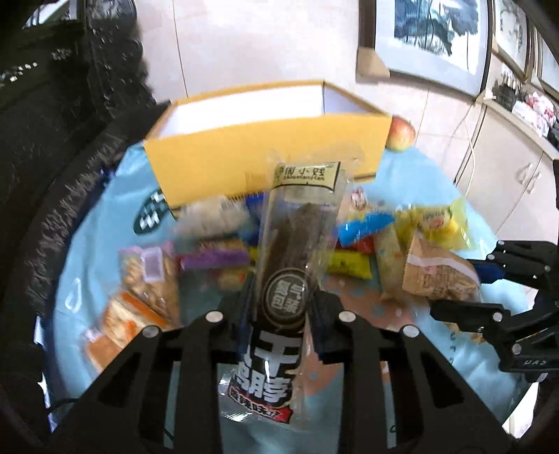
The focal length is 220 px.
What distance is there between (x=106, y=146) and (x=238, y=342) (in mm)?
510

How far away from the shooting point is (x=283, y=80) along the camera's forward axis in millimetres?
479

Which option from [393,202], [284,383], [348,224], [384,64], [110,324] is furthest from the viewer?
[384,64]

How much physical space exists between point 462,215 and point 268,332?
25.7 cm

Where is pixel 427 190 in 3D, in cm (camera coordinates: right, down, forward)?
(26.4, -5.8, 31.4)

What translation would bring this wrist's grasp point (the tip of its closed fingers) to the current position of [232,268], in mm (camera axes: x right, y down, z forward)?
(-47, 11, 79)

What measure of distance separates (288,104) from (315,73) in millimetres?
179

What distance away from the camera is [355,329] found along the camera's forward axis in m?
0.070

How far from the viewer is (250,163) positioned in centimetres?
25.5

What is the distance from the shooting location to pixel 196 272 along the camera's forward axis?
230 mm

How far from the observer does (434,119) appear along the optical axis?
618 millimetres

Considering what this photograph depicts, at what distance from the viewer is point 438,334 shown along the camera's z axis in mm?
162

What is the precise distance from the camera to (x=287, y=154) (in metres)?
0.258

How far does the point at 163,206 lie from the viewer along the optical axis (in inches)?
11.87

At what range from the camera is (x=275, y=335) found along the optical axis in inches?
3.31

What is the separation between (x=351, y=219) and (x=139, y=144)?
48.0cm

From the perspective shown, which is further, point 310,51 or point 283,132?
point 310,51

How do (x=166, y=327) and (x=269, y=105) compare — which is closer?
(x=166, y=327)

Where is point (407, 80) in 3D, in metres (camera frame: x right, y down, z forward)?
(0.423, -0.468, 0.498)

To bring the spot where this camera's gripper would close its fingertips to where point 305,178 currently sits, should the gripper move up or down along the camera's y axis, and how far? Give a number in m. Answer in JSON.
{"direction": "up", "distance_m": 0.057}

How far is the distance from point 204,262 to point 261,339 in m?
0.138

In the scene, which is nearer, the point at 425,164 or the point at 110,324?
the point at 110,324

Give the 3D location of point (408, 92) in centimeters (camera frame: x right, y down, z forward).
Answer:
(44.0, -44.3, 53.1)

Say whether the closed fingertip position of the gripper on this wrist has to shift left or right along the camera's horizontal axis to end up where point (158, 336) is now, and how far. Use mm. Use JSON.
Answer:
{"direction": "left", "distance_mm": 44}

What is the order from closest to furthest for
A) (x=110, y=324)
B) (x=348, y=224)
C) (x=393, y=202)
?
(x=110, y=324), (x=348, y=224), (x=393, y=202)

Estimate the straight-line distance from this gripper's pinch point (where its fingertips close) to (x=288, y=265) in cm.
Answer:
4.3

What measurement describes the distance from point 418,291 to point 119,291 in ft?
0.756
